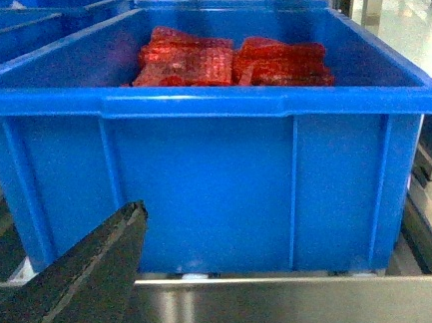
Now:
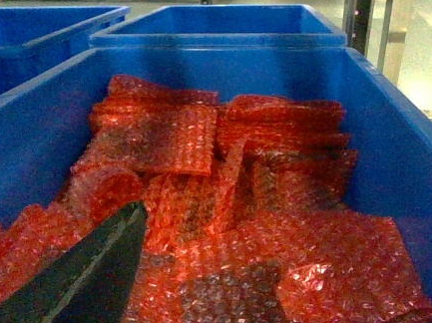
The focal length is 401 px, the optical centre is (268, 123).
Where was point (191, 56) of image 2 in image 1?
[212, 14]
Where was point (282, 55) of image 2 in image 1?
[281, 14]
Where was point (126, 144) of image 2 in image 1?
[168, 69]
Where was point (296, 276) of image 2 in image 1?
hidden
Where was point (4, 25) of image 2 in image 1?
[46, 3]
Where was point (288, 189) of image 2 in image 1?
hidden
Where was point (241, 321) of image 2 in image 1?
hidden
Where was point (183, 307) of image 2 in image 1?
hidden
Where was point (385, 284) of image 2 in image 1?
hidden
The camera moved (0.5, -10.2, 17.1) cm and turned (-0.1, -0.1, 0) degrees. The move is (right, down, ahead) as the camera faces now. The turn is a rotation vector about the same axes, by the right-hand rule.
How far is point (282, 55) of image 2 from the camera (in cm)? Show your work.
Same point in image 1: (281, 14)
Lens distortion: small
With the camera's turn undone = (281, 14) rotated by (0.1, 0.1, 0) degrees = (282, 13)
Parallax in y = 13 - 55 = -42 px
Pixels from centre = 13 - 123 = -110 px
Depth = (focal length * move down - pixels from centre * move ahead) / parallax = (401 * (-10.2) - (-110) * 17.1) / (-42) = (-4090.2 - (-1881)) / (-42) = -2209.2 / (-42) = 52.6 cm
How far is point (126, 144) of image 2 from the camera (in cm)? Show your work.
Same point in image 1: (168, 69)
Lens distortion: small
With the camera's turn undone = (168, 69) rotated by (0.1, 0.1, 0) degrees = (169, 68)
Parallax in y = 68 - 144 = -76 px
Pixels from centre = 68 - 123 = -55 px
Depth = (focal length * move down - pixels from centre * move ahead) / parallax = (401 * (-10.2) - (-55) * 17.1) / (-76) = (-4090.2 - (-940.5)) / (-76) = -3149.7 / (-76) = 41.4 cm
